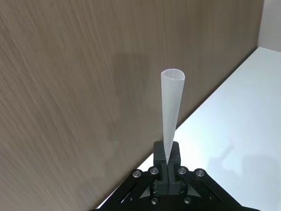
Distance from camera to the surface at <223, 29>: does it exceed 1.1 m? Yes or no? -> no
